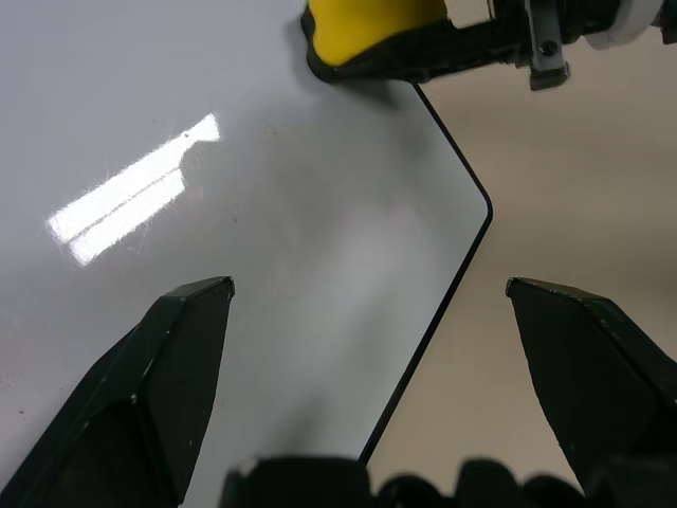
Query: Going by depth from the camera, is the spot at [419, 344] the nearer one relative to the spot at [121, 360]?
Result: No
Query: At what distance from the camera does the spot at [428, 48] appear?
Result: 6.3 inches
Query: The spot at [270, 17] is how far from the camera?
Result: 6.9 inches
